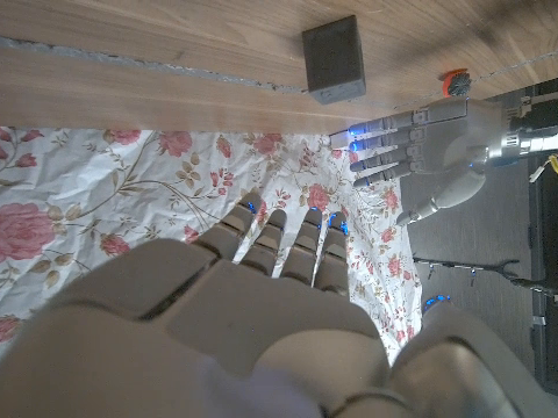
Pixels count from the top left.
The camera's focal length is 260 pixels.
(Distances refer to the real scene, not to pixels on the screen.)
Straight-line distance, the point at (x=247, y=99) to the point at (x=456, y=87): 343 mm.
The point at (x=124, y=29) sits 238 mm from the camera.
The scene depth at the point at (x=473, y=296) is 1792 mm.
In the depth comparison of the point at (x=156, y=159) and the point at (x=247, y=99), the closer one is the point at (x=247, y=99).
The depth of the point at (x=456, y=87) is 399 mm.
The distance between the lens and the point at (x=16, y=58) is 268 mm.
